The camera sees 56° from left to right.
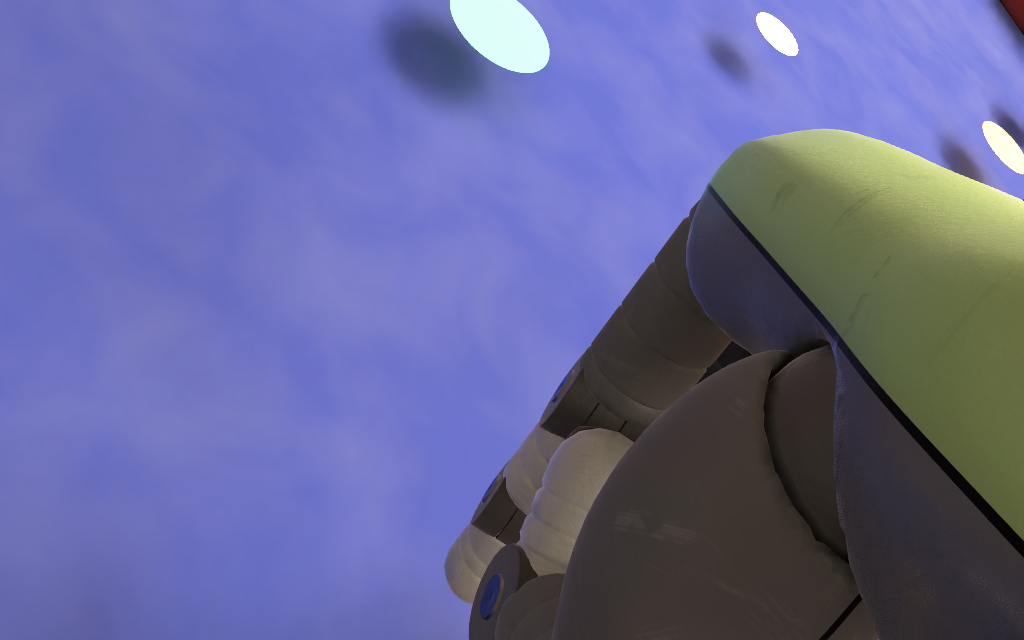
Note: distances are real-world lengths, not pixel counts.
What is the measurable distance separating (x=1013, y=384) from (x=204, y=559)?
0.197 metres

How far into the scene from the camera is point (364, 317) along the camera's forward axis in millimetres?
285

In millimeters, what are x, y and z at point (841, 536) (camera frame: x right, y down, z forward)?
(29, 19, 85)

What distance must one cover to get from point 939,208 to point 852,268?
0.034 feet

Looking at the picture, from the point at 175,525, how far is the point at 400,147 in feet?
0.507

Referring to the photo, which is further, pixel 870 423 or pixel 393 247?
pixel 393 247

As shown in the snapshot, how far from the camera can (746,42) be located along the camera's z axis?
51.1 cm

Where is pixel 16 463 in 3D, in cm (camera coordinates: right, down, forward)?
(-11.0, 3.2, 21.3)

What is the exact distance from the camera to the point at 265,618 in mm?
226

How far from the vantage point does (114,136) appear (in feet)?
0.884

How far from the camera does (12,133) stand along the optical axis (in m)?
0.253

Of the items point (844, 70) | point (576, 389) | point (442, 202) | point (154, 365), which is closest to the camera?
point (576, 389)

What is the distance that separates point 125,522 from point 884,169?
0.183m

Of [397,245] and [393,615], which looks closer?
[393,615]

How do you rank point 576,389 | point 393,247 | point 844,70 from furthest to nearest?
1. point 844,70
2. point 393,247
3. point 576,389

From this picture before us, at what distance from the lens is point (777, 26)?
489 mm

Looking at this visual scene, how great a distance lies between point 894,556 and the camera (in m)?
0.071

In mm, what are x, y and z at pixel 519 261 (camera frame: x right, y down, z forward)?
(3, -20, 333)

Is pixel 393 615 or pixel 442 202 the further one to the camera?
pixel 442 202

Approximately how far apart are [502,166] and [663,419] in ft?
0.866

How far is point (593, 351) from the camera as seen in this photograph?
15.4 centimetres

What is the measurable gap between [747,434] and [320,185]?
9.22 inches

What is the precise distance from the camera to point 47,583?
20.5 cm
